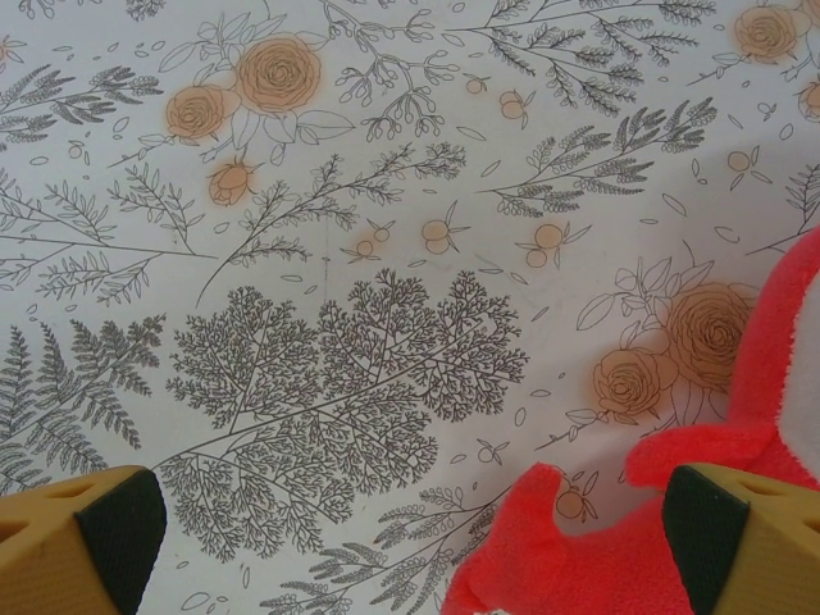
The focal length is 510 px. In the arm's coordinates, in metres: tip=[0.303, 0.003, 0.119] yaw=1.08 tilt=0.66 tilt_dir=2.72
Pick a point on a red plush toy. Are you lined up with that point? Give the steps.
Red plush toy: at (756, 385)
Where the gripper would land if lowered straight down: (429, 447)
Error right in the picture: about 0.102 m
Error up in the picture: about 0.021 m
Picture right, in the arm's axes = (cos(yaw), sin(yaw)) = (cos(1.08), sin(1.08)) = (0.471, 0.882)
Picture up, in the arm's axes = (-sin(yaw), cos(yaw)) = (-0.882, 0.471)
Move = error right * picture right + error up * picture up = 0.102 * (0.471, 0.882) + 0.021 * (-0.882, 0.471) = (0.030, 0.100) m
Target = tip + move = (0.303, 0.003) + (0.030, 0.100) = (0.333, 0.103) m
Length of the move = sqrt(0.030^2 + 0.100^2) = 0.104 m
Lined up (within 0.02 m)? 0.104 >= 0.02, so no
